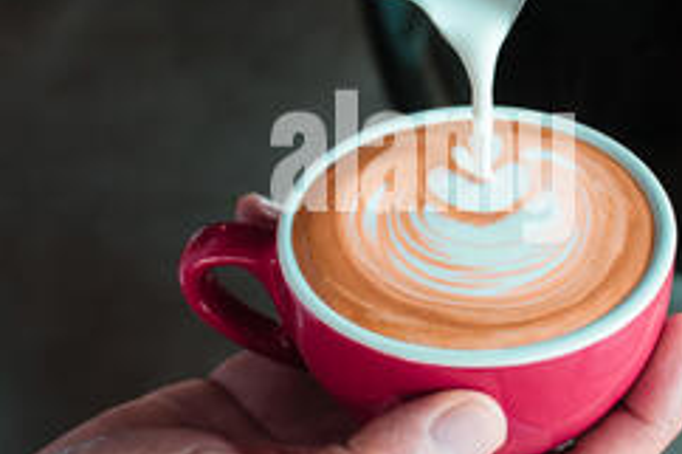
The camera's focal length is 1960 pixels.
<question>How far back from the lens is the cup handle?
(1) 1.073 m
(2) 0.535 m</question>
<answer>2</answer>
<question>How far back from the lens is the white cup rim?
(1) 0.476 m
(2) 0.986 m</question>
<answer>1</answer>
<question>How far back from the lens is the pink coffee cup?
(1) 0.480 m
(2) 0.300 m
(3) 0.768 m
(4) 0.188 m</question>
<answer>1</answer>
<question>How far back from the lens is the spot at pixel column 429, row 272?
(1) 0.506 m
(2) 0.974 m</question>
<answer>1</answer>
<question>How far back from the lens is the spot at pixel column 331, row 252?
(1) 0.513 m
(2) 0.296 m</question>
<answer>1</answer>
